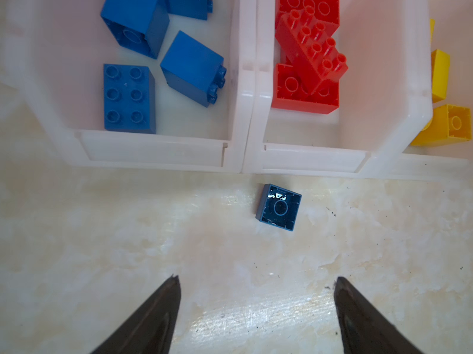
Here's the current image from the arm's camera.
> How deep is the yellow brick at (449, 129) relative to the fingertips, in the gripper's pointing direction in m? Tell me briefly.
0.135 m along the approach axis.
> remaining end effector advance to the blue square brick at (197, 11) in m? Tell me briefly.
0.158 m in the pointing direction.
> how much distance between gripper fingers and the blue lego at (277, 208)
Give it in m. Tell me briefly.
I estimate 0.086 m.
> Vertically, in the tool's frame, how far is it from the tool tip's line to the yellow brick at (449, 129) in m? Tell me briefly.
I'd say 0.035 m up.
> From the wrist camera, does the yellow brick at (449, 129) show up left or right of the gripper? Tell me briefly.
Easy: right.
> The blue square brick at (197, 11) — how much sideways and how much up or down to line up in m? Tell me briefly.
Go 0.054 m to the left and 0.130 m up.
